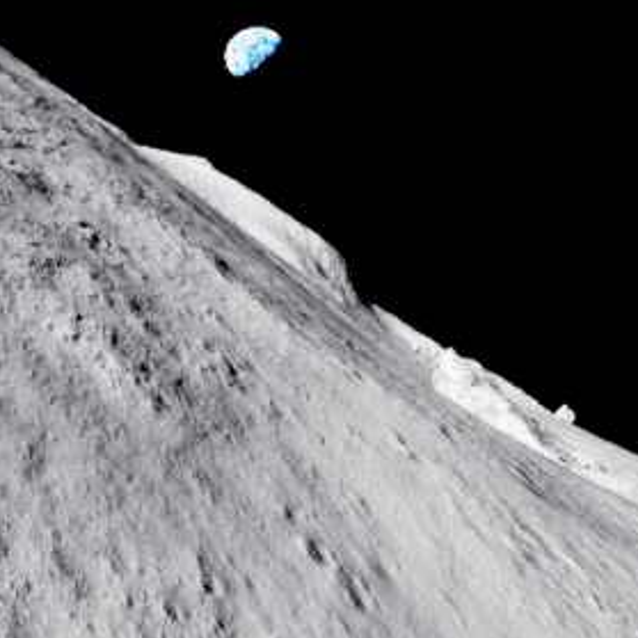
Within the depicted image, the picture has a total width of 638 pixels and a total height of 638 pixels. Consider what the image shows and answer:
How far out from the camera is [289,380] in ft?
86.6

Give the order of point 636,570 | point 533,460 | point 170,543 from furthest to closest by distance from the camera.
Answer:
point 533,460
point 636,570
point 170,543

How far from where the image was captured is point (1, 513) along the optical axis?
10.8 meters

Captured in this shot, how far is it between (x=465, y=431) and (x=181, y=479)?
27221 millimetres

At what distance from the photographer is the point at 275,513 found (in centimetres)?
1659

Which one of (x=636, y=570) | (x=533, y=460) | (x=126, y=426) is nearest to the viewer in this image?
(x=126, y=426)

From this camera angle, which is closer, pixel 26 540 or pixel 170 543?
pixel 26 540

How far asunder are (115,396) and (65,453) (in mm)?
3179

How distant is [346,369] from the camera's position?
35.5 meters

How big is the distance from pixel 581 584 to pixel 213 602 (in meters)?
16.7

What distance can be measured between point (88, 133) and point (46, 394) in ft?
171

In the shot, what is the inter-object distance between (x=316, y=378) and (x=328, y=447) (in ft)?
23.2

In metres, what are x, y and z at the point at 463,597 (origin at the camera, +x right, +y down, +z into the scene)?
(3.31, 6.34, 19.06)

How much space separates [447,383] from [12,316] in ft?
209

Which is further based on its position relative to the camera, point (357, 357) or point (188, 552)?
point (357, 357)

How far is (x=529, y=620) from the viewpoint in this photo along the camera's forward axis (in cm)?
2035

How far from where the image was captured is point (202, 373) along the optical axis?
2106cm

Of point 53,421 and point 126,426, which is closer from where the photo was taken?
point 53,421

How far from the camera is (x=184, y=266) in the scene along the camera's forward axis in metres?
33.0

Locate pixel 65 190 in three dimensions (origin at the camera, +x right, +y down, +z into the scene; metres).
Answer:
(-10.88, -5.53, 30.17)

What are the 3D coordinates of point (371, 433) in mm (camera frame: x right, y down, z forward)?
(1754, 3756, 26992)

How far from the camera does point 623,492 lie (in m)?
66.2

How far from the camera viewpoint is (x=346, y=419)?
87.1 ft
